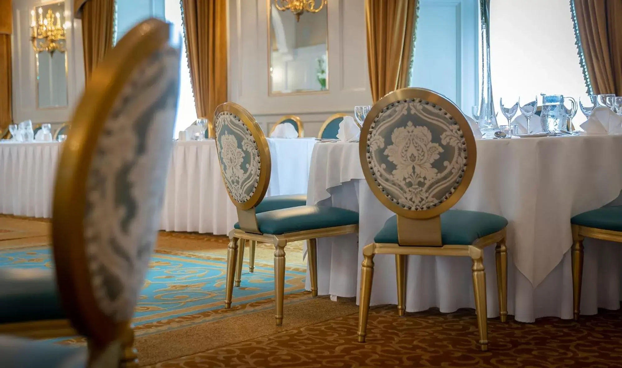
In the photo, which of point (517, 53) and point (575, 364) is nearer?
point (575, 364)

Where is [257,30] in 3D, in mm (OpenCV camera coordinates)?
(-661, -1903, 7859)

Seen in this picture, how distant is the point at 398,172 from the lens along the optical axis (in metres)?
2.51

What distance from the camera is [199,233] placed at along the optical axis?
227 inches

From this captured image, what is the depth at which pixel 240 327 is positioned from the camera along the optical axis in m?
2.80

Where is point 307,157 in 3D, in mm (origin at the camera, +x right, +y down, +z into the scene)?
(-31, -228, 5492)

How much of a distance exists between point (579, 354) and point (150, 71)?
211 centimetres

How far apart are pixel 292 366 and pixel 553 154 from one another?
4.63 feet

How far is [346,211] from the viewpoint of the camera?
3072mm

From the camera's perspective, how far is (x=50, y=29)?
390 inches

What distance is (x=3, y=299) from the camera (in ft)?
3.95

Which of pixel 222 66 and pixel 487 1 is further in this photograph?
pixel 222 66

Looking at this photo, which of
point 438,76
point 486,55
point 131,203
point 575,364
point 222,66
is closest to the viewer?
point 131,203

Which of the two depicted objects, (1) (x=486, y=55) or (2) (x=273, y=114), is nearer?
(1) (x=486, y=55)

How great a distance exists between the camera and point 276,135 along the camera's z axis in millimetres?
5777

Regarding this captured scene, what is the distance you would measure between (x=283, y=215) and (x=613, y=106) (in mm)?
1726

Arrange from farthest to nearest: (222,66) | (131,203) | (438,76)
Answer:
(222,66) → (438,76) → (131,203)

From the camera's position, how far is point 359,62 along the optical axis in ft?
23.1

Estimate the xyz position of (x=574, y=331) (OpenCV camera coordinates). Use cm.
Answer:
(110, 62, 265)

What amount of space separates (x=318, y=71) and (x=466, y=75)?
172 centimetres

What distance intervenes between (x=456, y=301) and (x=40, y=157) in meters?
5.64

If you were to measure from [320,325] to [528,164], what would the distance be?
1139 millimetres

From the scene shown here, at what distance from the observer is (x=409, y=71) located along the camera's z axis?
6.62m
